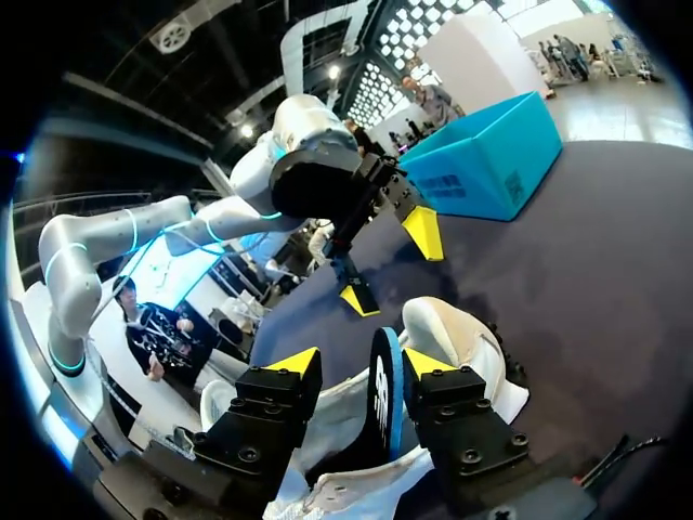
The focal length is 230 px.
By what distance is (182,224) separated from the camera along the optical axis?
0.451 metres

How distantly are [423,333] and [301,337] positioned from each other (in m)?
0.420

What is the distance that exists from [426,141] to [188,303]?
3.198 metres

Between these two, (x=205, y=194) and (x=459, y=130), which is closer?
(x=459, y=130)

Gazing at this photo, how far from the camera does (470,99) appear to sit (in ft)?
13.283

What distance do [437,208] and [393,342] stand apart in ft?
1.441

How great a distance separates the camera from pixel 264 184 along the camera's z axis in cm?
30.4

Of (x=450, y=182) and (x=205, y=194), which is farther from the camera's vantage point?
(x=205, y=194)

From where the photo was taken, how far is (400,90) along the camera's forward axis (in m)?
5.331

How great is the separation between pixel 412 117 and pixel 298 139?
278.72 inches

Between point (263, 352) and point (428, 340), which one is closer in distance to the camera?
point (428, 340)

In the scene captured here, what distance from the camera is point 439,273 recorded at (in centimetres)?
33.8

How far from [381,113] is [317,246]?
6027mm

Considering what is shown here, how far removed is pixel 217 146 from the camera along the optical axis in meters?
4.912

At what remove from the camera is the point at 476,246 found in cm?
31.8

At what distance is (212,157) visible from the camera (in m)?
5.075

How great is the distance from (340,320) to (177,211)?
1.677 feet

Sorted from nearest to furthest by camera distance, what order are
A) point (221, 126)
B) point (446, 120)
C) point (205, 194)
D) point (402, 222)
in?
point (402, 222), point (446, 120), point (221, 126), point (205, 194)

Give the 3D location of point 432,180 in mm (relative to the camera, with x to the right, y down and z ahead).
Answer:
(139, -169, 410)

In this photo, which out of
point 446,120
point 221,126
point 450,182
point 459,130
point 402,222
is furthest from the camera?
point 221,126

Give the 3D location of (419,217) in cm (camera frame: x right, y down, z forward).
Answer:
(4.2, -3.6, 16.1)

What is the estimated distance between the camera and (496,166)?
26.2 cm

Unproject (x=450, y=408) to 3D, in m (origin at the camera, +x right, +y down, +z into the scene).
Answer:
(0.032, 0.050, 0.065)
